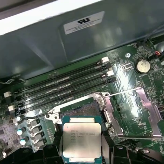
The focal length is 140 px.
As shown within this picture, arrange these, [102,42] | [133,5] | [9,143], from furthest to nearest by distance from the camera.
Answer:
[9,143] → [102,42] → [133,5]

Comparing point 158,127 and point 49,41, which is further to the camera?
point 158,127

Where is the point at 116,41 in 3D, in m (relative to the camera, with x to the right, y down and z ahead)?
(0.047, -0.055, 0.187)

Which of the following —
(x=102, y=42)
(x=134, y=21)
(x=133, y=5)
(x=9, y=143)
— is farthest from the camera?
(x=9, y=143)

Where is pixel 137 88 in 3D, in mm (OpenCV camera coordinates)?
(84, 9, 209)

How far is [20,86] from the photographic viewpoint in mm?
201

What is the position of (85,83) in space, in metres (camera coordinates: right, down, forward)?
(0.005, 0.002, 0.204)

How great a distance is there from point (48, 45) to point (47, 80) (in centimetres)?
9.3

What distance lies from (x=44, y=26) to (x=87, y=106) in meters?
0.140

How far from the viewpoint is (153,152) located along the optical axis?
0.339 feet

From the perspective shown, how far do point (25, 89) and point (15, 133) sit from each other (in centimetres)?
6.8

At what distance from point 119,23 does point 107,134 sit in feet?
0.364

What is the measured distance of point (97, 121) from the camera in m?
0.157

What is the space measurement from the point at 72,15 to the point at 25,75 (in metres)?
0.141

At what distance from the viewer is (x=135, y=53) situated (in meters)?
0.214

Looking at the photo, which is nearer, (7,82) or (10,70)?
(10,70)

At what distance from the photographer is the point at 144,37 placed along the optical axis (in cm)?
21.0

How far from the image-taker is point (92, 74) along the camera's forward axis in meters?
0.205

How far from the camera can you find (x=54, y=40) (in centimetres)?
10.9

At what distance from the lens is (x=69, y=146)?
14.9cm

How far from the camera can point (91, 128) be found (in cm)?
15.2

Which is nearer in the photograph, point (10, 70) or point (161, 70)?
point (10, 70)

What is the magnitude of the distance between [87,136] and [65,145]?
0.026 m
